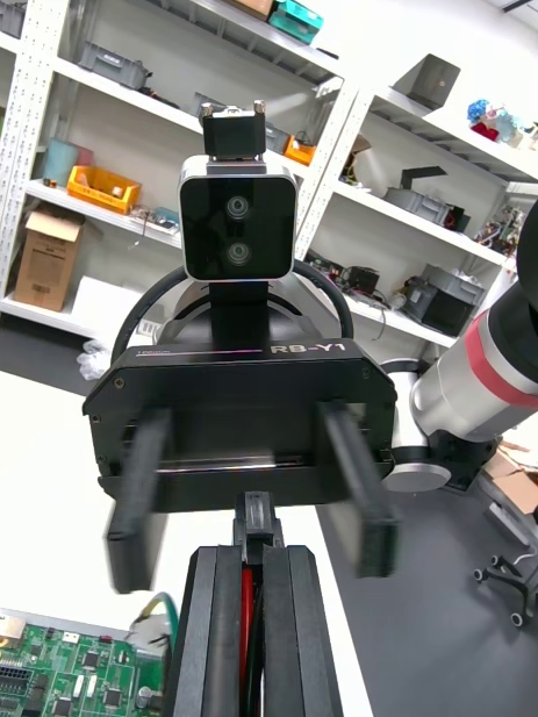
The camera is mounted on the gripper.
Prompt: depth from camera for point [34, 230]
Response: 2.208 m

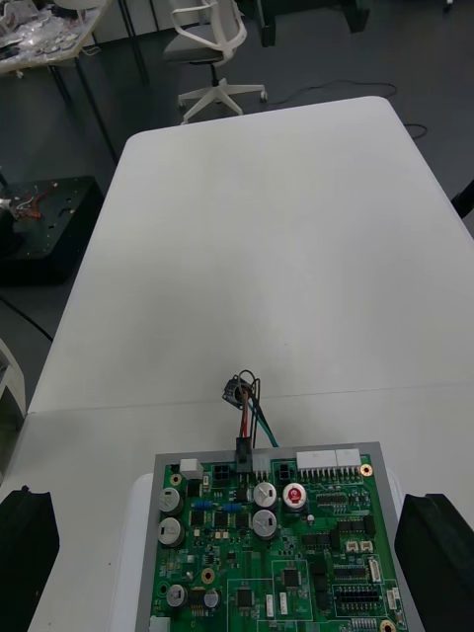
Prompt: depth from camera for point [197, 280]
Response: 0.694 m

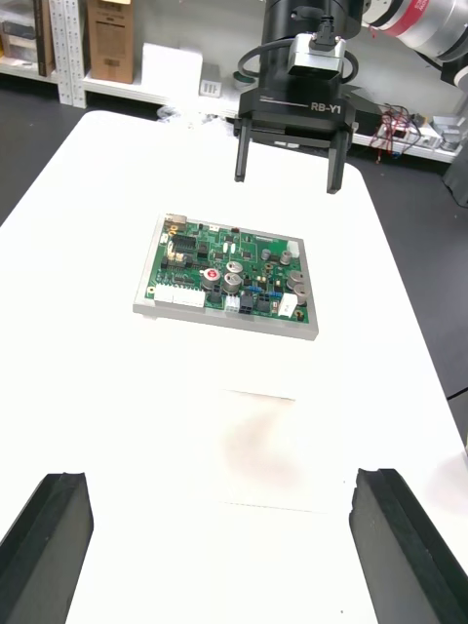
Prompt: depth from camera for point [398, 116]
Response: 2.684 m

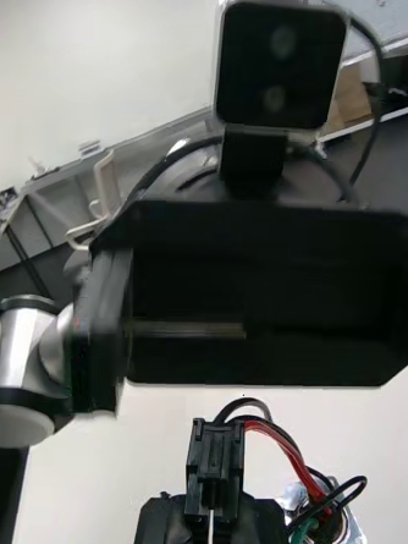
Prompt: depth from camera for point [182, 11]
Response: 4.374 m

